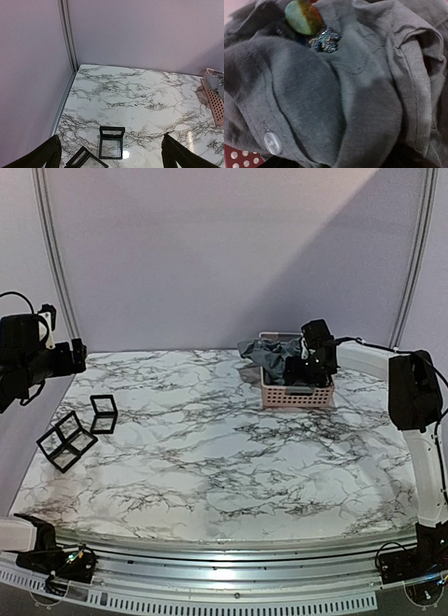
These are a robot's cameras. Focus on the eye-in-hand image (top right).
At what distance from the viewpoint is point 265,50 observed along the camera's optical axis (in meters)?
0.062

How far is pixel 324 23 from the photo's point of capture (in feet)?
0.372

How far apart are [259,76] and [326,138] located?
0.051 m

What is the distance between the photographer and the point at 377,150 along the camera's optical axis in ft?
0.186

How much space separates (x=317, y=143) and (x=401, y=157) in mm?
54

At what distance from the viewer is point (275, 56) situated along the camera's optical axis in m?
0.061

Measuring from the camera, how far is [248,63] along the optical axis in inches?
2.27

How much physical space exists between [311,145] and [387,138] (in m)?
0.043

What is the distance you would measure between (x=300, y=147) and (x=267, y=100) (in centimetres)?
2.6

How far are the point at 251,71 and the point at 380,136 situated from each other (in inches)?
3.24

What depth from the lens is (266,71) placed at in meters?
0.059

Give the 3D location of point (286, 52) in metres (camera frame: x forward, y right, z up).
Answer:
(0.061, -0.028, 0.017)

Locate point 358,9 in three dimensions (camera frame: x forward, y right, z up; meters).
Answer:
(0.092, 0.020, 0.066)

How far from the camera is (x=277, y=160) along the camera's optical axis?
0.193 ft

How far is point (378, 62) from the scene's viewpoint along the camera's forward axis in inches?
3.04

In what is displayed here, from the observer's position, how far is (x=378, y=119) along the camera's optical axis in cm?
6.3

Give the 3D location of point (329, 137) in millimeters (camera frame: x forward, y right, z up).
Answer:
(57, -4, -28)
